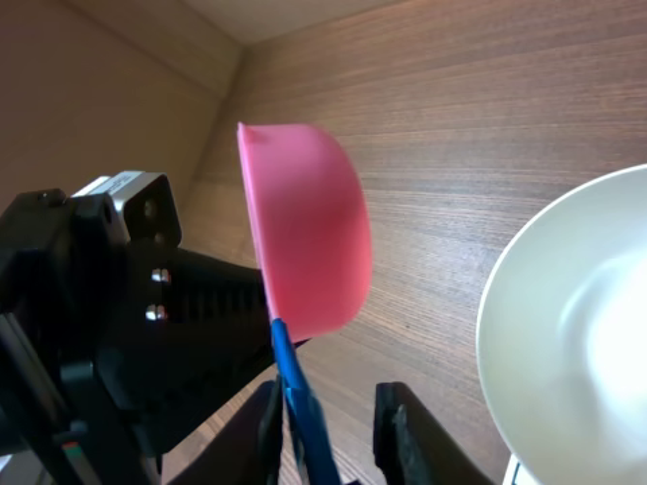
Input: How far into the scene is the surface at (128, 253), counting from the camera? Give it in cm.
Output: 16.2cm.
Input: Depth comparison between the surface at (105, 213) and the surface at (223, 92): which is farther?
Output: The surface at (223, 92).
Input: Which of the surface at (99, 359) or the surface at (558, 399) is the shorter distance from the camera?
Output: The surface at (99, 359).
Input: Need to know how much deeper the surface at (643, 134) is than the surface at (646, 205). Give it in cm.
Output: 8.3cm.
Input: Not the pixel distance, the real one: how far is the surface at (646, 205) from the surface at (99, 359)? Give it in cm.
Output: 25.0cm.
